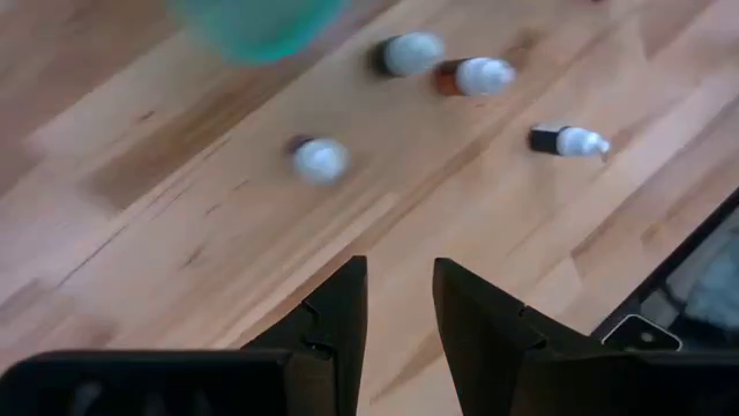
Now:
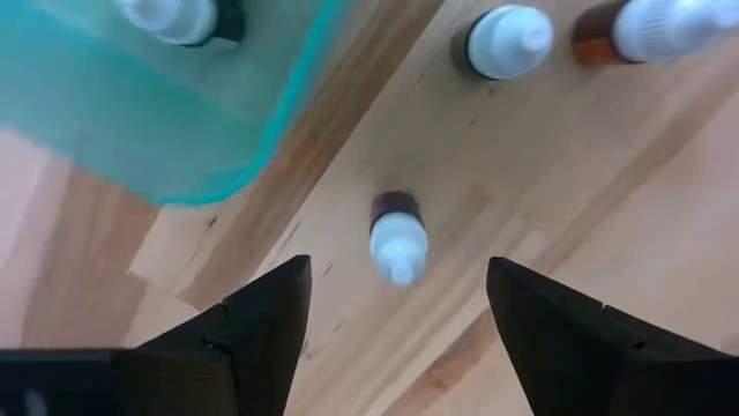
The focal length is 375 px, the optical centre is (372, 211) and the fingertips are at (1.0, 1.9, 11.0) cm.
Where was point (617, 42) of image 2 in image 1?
[457, 80]
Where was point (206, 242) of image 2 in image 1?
[133, 132]
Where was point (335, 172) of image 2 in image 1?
[269, 109]
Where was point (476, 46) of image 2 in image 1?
[394, 50]
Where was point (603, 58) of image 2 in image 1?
[450, 88]
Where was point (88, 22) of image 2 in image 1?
out of view
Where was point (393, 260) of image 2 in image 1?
[322, 166]
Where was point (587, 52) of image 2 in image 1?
[442, 83]
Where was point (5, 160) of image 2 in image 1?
out of view
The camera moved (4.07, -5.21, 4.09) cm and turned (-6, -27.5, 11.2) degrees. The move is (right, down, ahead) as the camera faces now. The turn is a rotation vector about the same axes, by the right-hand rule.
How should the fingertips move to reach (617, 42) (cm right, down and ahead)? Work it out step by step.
Match in image 1: (457, 80)
Lens distortion: small
Without the rotation = (457, 80) rotated by (6, 27.5, -11.2) degrees = (655, -48)
Shift in y = -48 - 42 = -90 px
Pixels from centre = -48 - 211 = -259 px
Depth = (focal length * move down - pixels from centre * move ahead) / shift = (375 * (-5.21) - (-259) * 4.09) / (-90) = (-1953.75 - (-1059.31)) / (-90) = -894.44 / (-90) = 9.9 cm
Right of the camera = (x - centre x) * depth / focal length = (617 - 372) * 9.9 / 375 = 6.5 cm
Down from the camera = (y - centre y) * depth / focal length = (42 - 211) * 9.9 / 375 = -4.5 cm
Offset = (right, down, depth) - fingertips = (6.5, -4.5, 9.9) - (1.0, 1.9, 11.0) = (5.5, -6.4, -1.1) cm
Between the fingers? no
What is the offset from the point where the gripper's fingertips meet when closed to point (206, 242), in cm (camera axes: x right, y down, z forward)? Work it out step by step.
Match in image 1: (133, 132)
Lens distortion: small
Without the rotation = (133, 132) rotated by (6, 27.5, -11.2) degrees = (324, 131)
Shift in x = 324 - 206 = 118 px
Pixels from centre = 324 - 372 = -48 px
Depth = (focal length * move right - pixels from centre * move ahead) / shift = (375 * 4.07 - (-48) * 4.09) / 118 = (1526.25 - (-196.32)) / 118 = 1722.57 / 118 = 14.6 cm
Right of the camera = (x - centre x) * depth / focal length = (206 - 372) * 14.6 / 375 = -6.5 cm
Down from the camera = (y - centre y) * depth / focal length = (242 - 211) * 14.6 / 375 = 1.2 cm
Offset = (right, down, depth) - fingertips = (-6.5, 1.2, 14.6) - (1.0, 1.9, 11.0) = (-7.5, -0.7, 3.6) cm
Between the fingers? no
